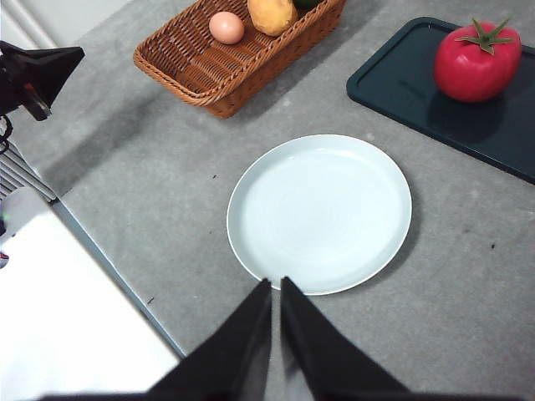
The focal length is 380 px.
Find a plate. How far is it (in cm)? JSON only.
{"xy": [319, 213], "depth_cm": 38.9}
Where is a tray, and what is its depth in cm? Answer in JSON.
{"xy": [401, 83], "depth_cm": 45.3}
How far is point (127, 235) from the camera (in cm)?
44.4
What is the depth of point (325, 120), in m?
0.459
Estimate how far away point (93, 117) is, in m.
0.585
